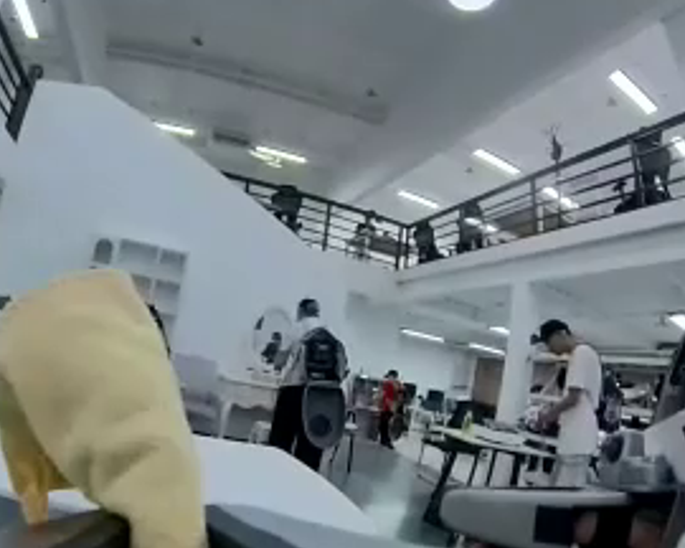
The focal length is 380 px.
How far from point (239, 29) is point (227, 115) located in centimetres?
238.7

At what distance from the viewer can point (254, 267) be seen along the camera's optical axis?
4086 millimetres

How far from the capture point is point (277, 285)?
4.244 metres

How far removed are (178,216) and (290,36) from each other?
4.249m

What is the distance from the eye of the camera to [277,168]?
9.545 meters

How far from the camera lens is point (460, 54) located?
6.136 meters

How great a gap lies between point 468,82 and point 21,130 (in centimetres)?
660.8

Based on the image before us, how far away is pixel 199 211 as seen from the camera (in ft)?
12.473

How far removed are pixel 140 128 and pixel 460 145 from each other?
6.103 meters

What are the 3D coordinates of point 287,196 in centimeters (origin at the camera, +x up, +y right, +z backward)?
(130.0, -85.8, -650.6)

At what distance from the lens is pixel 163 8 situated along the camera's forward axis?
5207 millimetres

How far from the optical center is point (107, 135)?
11.423 ft

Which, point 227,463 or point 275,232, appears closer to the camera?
point 227,463

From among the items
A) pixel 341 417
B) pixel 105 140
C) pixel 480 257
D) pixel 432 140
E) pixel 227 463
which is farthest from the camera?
pixel 432 140

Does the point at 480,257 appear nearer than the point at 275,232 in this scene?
No

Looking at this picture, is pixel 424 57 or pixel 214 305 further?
pixel 424 57

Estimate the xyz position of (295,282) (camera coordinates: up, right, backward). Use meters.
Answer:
(-0.096, -0.514, -4.398)

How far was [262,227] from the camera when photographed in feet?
13.806

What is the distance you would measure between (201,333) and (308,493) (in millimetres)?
3130

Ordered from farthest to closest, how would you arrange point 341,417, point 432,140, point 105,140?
point 432,140
point 105,140
point 341,417

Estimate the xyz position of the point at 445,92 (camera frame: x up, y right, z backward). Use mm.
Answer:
(3111, 1925, -6981)

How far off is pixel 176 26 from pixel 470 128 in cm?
523.0

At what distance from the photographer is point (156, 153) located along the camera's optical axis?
3684mm
